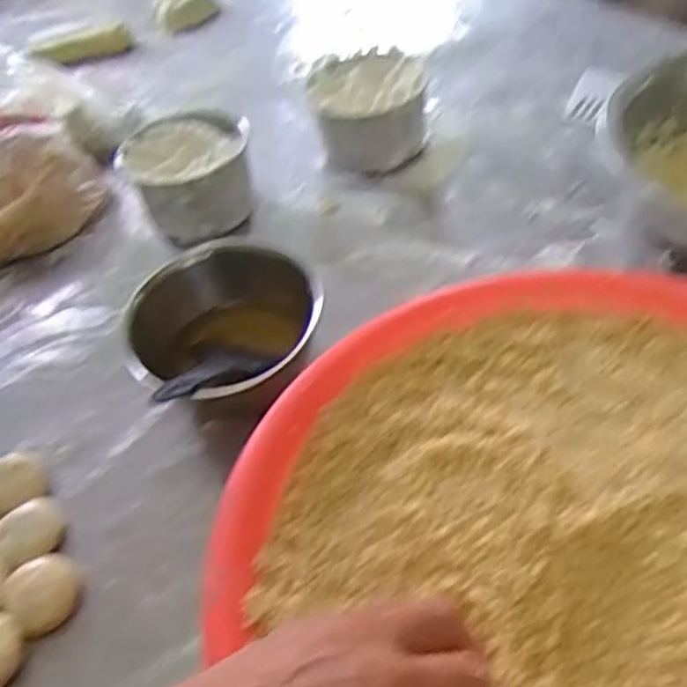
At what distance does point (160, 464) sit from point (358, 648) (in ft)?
1.25

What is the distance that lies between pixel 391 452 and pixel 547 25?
0.85 m

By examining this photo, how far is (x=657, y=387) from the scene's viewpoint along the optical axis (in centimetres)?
46.5

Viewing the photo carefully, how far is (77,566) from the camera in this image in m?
0.56

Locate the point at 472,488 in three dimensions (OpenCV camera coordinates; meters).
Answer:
(0.080, 0.090, 0.430)

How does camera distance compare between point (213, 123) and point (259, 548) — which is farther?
point (213, 123)

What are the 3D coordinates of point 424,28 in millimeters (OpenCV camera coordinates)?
(124, -485, 1074)

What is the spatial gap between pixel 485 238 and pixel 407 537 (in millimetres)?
413

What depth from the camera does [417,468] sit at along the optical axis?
447 mm

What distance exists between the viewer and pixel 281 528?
1.422 ft

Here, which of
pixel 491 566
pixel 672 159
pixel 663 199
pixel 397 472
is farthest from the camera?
pixel 672 159

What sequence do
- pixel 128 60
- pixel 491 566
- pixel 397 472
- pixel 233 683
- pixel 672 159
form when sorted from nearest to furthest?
pixel 233 683 < pixel 491 566 < pixel 397 472 < pixel 672 159 < pixel 128 60

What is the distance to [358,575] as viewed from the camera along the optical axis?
1.373ft

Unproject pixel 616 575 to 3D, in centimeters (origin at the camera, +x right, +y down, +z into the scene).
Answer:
(15.4, 13.1, 39.3)

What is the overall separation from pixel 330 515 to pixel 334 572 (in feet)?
0.12

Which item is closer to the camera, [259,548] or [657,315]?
[259,548]

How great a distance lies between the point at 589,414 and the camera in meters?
0.46

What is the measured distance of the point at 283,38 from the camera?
1.11 meters

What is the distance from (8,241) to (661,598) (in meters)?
0.75

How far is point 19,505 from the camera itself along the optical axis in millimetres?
601

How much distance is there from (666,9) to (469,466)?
212.1 cm

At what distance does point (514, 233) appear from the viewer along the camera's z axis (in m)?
0.75

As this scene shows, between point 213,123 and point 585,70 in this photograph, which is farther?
point 585,70
